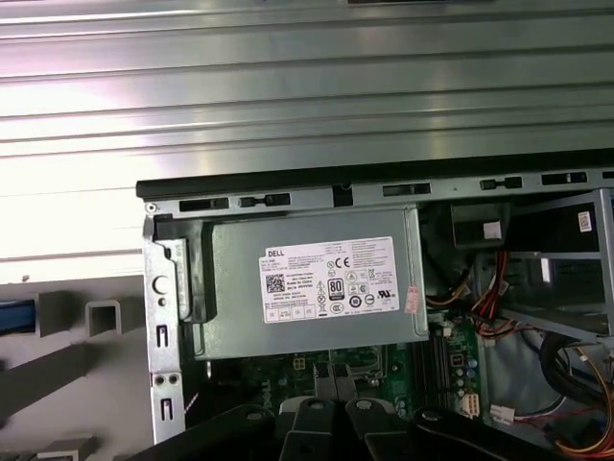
- sensor-to-grey slotted fixture at column 68, row 317 distance: 358 millimetres
- direct distance the grey slotted fixture at column 68, row 317–pixel column 419, row 402: 340 millimetres
- 3D dist the disk at column 15, row 317 to the power supply at column 307, row 287: 255 millimetres
- the disk at column 15, row 317 depth from viewpoint: 304 millimetres
- true distance pixel column 274, row 290 to pixel column 458, row 157: 266 millimetres
